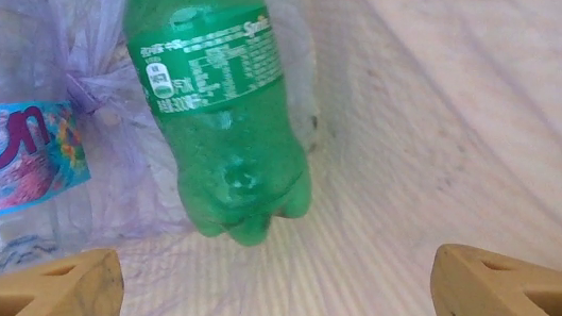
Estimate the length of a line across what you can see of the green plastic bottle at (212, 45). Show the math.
True size ≈ 5.7 cm
Edges: (136, 67), (271, 30)
Apparent size = √((271 - 136)² + (67 - 30)²) = 140 px
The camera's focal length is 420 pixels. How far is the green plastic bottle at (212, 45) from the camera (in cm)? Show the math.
Depth = focal length × true size / apparent size = 420 × 5.7 / 140 = 17.1 cm
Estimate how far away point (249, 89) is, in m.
0.166
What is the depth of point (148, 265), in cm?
22.8
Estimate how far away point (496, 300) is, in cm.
6.8
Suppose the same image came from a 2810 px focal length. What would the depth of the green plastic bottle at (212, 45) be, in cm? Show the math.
Depth = focal length × true size / apparent size = 2810 × 5.7 / 140 = 114.4 cm
